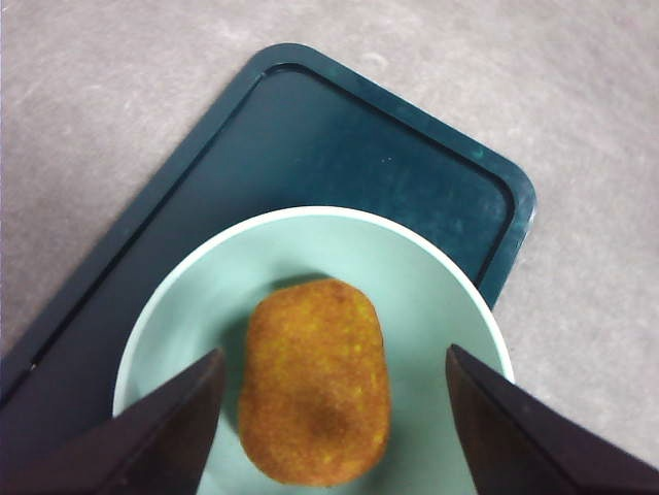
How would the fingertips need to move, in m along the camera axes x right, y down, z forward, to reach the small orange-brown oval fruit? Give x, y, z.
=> -0.008, 0.022, 0.031
